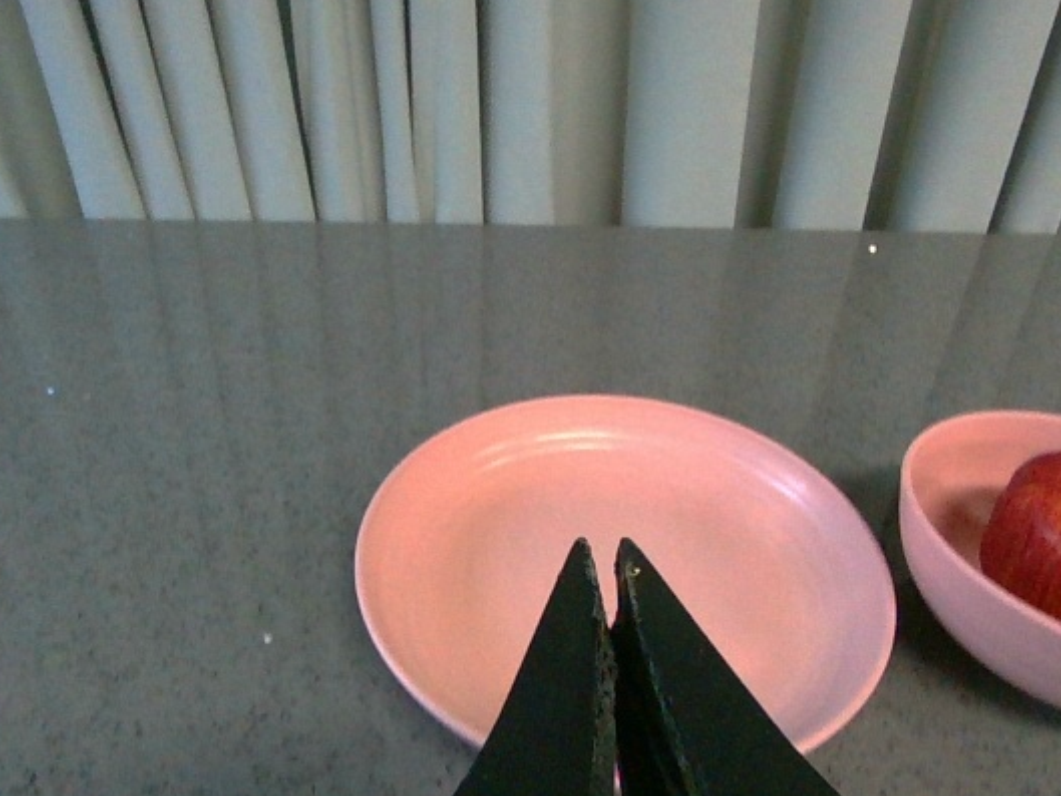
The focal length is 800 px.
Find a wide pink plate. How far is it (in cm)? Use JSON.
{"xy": [771, 560], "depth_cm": 32.3}
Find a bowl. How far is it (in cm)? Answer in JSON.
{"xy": [963, 460], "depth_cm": 33.0}
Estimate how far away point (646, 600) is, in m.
0.085
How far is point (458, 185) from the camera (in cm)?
64.6
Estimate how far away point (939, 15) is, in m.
0.591
